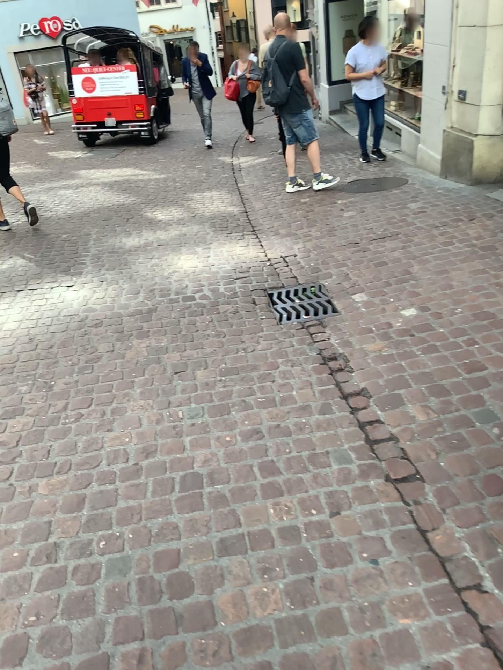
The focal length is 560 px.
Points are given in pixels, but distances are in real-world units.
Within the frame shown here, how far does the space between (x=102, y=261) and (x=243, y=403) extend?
7.47 feet

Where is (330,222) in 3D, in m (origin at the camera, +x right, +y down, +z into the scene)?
(0.68, -0.89, 4.72)

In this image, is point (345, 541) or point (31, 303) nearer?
point (345, 541)

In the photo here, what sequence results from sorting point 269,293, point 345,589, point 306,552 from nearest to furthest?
point 345,589 < point 306,552 < point 269,293

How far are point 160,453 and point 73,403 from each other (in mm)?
587

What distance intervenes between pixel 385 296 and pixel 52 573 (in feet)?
7.76

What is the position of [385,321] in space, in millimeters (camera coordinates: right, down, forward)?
(743, -32, 3066)

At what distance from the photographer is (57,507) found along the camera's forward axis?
1975 millimetres

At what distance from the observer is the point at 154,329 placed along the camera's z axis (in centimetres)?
320

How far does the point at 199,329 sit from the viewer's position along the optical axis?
318cm

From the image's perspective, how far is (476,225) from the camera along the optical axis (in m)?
4.18

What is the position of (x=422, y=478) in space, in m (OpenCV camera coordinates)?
(0.61, 0.54, 1.99)

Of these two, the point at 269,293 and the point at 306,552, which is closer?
the point at 306,552

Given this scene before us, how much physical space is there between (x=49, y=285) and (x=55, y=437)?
1.86 meters

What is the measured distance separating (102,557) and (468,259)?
9.52 ft

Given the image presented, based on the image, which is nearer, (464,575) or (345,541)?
(464,575)

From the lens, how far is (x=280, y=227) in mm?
4758

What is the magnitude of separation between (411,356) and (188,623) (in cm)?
165

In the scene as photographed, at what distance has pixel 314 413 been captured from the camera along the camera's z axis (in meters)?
2.40

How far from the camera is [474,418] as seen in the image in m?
2.22

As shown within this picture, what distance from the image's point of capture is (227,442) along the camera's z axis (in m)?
2.26

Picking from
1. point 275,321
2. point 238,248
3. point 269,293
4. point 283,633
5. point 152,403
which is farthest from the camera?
point 238,248

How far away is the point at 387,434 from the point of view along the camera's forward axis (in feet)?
7.32
